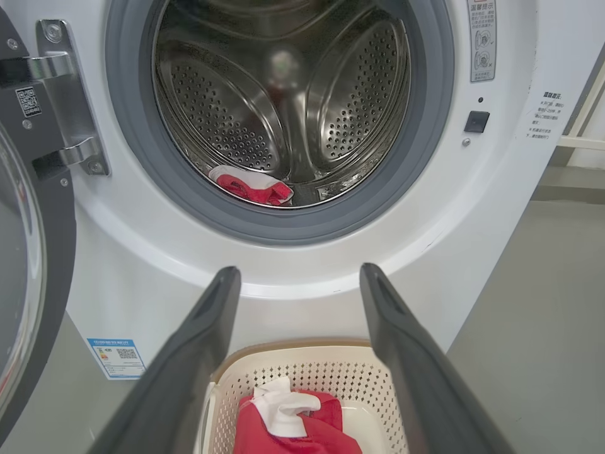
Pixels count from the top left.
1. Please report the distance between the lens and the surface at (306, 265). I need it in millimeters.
422 mm from the camera.
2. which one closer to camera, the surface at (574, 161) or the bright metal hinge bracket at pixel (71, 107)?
Going with the bright metal hinge bracket at pixel (71, 107).
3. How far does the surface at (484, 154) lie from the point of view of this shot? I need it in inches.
Looks like 13.6 in.
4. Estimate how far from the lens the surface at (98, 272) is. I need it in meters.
I'd estimate 0.386 m.
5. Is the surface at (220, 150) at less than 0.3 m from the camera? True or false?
false
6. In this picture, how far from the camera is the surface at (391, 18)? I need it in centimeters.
Looks like 30.4 cm.
